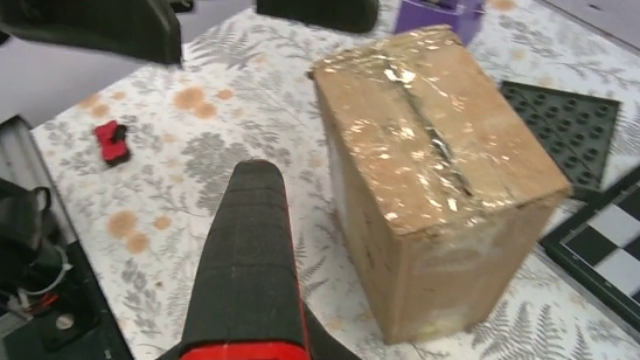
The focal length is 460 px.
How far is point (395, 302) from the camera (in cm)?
35.0
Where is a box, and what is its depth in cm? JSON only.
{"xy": [449, 189], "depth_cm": 27.2}
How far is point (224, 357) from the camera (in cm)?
6.2
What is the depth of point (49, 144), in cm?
67.9
